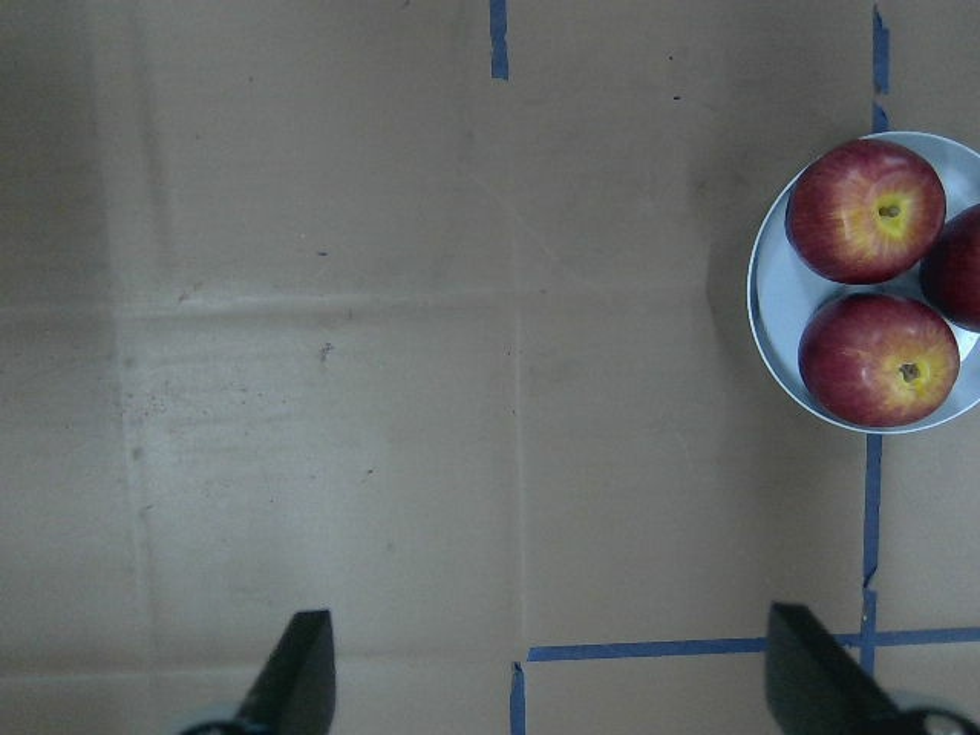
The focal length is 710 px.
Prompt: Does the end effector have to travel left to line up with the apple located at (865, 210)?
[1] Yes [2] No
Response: 2

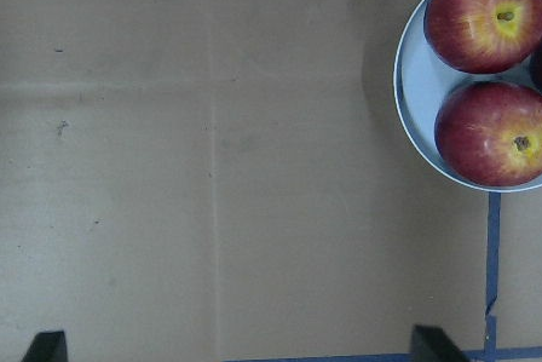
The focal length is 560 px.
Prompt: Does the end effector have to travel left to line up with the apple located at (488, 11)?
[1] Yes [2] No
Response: 2

